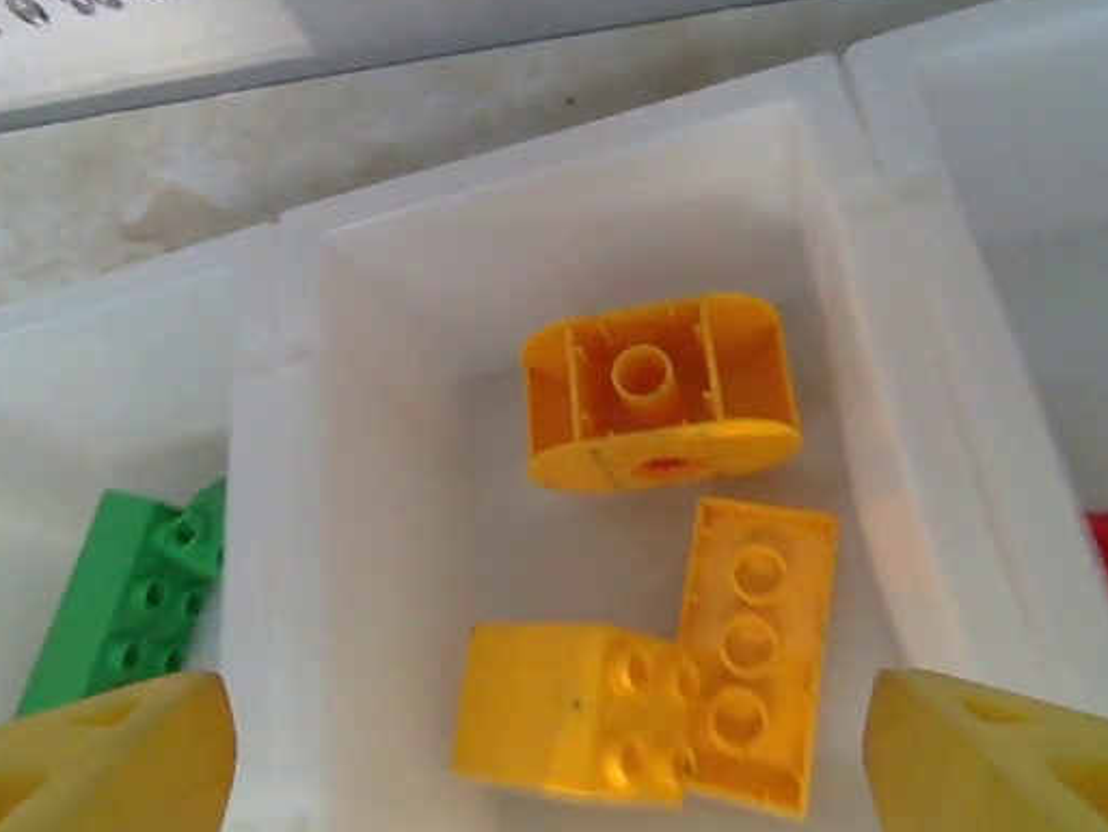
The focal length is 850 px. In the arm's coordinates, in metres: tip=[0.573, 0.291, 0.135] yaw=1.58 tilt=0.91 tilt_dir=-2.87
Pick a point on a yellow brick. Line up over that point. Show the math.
Yellow brick: pixel (575, 709)
Going straight down, the gripper lands at: (692, 742)
Error right in the picture: about -0.019 m
Error up in the picture: about 0.005 m
Picture right, in the arm's axes = (cos(yaw), sin(yaw)) = (cos(1.58), sin(1.58)) = (-0.009, 1.000)
Picture up, in the arm's axes = (-sin(yaw), cos(yaw)) = (-1.000, -0.009)
Move = error right * picture right + error up * picture up = -0.019 * (-0.009, 1.000) + 0.005 * (-1.000, -0.009) = (-0.005, -0.019) m
Goal = tip + move = (0.573, 0.291) + (-0.005, -0.019) = (0.568, 0.272) m
Length of the move = sqrt((-0.005)^2 + (-0.019)^2) = 0.01965 m
Lined up to begin with (within 0.02 m)? 0.01965 < 0.02, so yes
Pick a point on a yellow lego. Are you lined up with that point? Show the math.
Yellow lego: pixel (670, 394)
Going straight down, the gripper lands at: (692, 742)
Error right in the picture: about 0.004 m
Error up in the picture: about 0.069 m
Picture right, in the arm's axes = (cos(yaw), sin(yaw)) = (cos(1.58), sin(1.58)) = (-0.009, 1.000)
Picture up, in the arm's axes = (-sin(yaw), cos(yaw)) = (-1.000, -0.009)
Move = error right * picture right + error up * picture up = 0.004 * (-0.009, 1.000) + 0.069 * (-1.000, -0.009) = (-0.069, 0.003) m
Goal = tip + move = (0.573, 0.291) + (-0.069, 0.003) = (0.504, 0.294) m
Length of the move = sqrt((-0.069)^2 + 0.003^2) = 0.069 m
Lined up (within 0.02 m)? 0.069 >= 0.02, so no
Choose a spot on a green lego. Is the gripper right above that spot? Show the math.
Green lego: pixel (147, 567)
Going straight down, the gripper lands at: (692, 742)
Error right in the picture: about -0.141 m
Error up in the picture: about 0.044 m
Picture right, in the arm's axes = (cos(yaw), sin(yaw)) = (cos(1.58), sin(1.58)) = (-0.009, 1.000)
Picture up, in the arm's axes = (-sin(yaw), cos(yaw)) = (-1.000, -0.009)
Move = error right * picture right + error up * picture up = -0.141 * (-0.009, 1.000) + 0.044 * (-1.000, -0.009) = (-0.043, -0.141) m
Goal = tip + move = (0.573, 0.291) + (-0.043, -0.141) = (0.530, 0.150) m
Length of the move = sqrt((-0.043)^2 + (-0.141)^2) = 0.147 m
Lined up (within 0.02 m)? 0.147 >= 0.02, so no
